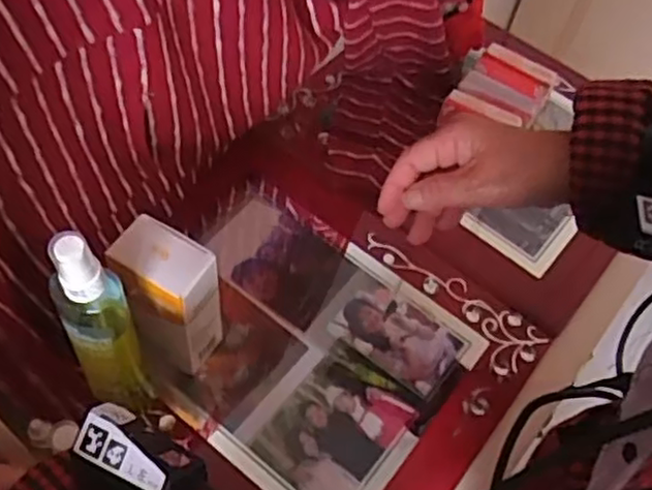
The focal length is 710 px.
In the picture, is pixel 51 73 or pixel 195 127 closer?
pixel 51 73

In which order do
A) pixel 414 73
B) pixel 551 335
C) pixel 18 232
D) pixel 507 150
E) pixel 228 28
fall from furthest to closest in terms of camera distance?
pixel 414 73
pixel 551 335
pixel 228 28
pixel 18 232
pixel 507 150

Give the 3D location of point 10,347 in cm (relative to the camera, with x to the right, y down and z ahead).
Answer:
(-20.4, 6.7, 45.5)

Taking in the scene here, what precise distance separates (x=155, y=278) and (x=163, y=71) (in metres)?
0.148

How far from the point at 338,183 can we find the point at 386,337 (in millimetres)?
155

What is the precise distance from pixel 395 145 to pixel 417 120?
3.9 centimetres

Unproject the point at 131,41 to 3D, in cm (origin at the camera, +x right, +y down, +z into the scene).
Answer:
(-12.4, -13.0, 44.8)

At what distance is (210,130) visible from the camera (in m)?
0.584

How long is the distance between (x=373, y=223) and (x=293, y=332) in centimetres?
13.1

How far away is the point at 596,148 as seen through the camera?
39.9 cm

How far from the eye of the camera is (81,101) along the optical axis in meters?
0.462

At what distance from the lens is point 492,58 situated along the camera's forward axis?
0.684 m

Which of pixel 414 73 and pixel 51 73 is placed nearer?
pixel 51 73

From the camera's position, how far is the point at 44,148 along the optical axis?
17.87 inches

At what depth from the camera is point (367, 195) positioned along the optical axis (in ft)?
2.161

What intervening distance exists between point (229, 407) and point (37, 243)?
0.190m

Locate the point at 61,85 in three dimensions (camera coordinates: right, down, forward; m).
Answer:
(-0.167, -0.101, 0.441)

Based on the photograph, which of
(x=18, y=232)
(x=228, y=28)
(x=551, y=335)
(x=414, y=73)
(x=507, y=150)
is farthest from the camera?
(x=414, y=73)

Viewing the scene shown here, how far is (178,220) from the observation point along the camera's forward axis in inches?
25.37

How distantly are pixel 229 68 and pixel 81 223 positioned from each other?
16.9 cm

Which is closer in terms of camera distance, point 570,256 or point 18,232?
point 18,232

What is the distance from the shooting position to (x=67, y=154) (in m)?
0.480

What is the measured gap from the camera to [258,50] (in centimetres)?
56.7
